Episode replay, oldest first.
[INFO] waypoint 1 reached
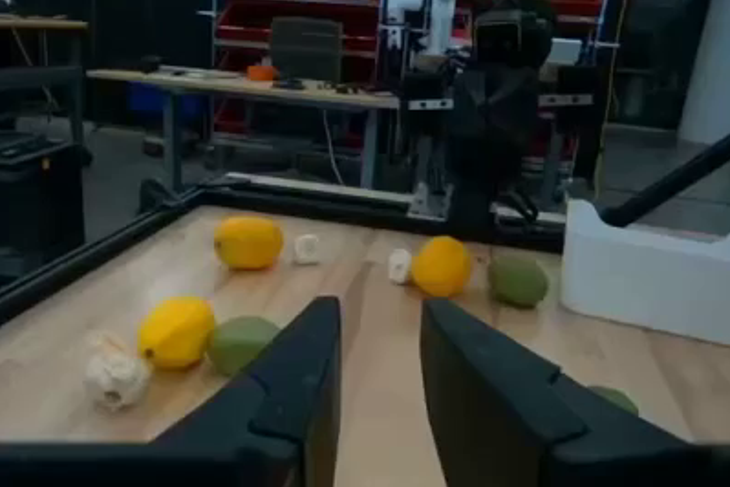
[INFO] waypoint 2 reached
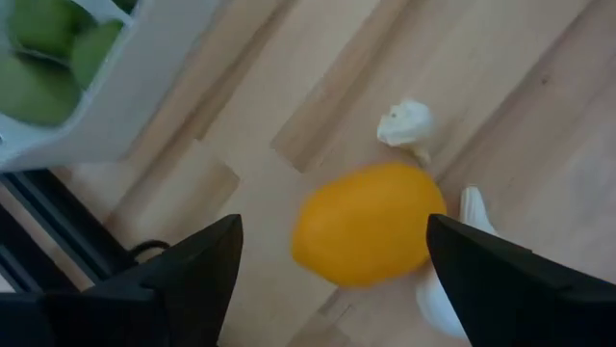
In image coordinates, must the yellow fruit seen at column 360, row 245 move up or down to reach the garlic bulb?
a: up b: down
a
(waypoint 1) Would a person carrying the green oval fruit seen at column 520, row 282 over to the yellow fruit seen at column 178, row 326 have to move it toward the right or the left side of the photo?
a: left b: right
a
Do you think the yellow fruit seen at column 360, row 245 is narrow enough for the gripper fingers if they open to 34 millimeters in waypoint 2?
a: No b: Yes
a
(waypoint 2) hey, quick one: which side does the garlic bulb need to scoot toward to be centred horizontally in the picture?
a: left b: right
a
